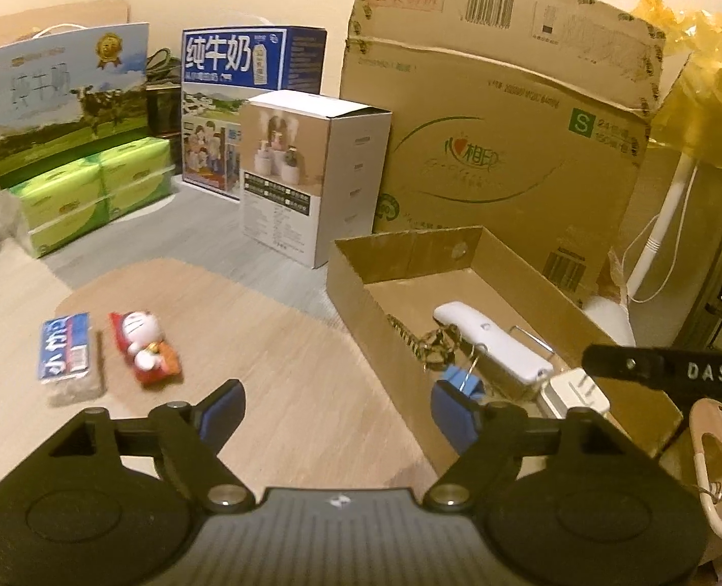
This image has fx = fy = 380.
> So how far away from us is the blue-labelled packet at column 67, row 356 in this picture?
approx. 23.8 centimetres
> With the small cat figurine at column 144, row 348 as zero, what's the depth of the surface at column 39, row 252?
approx. 10.1 centimetres
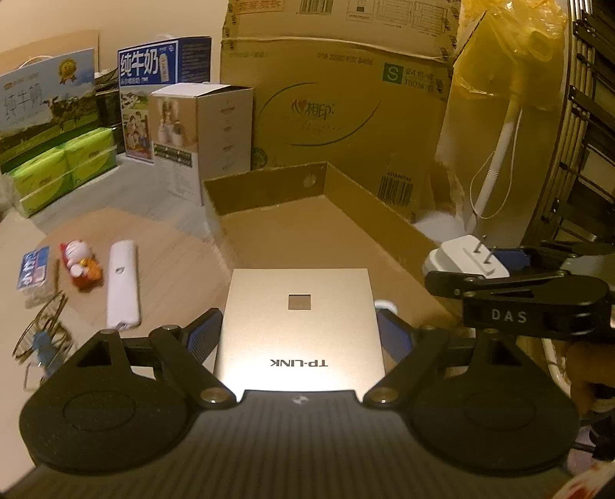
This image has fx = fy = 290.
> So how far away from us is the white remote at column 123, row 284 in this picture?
approx. 28.1 centimetres
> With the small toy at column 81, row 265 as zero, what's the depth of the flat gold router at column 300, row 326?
approx. -13.7 centimetres
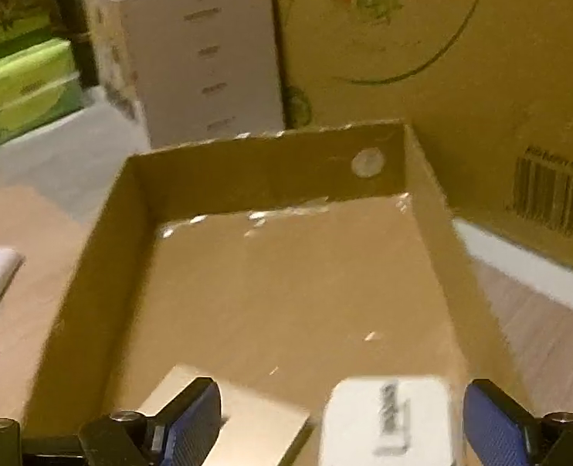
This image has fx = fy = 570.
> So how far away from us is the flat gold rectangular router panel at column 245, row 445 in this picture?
approx. 26.7 centimetres
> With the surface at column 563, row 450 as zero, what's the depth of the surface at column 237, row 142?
approx. 34.4 centimetres
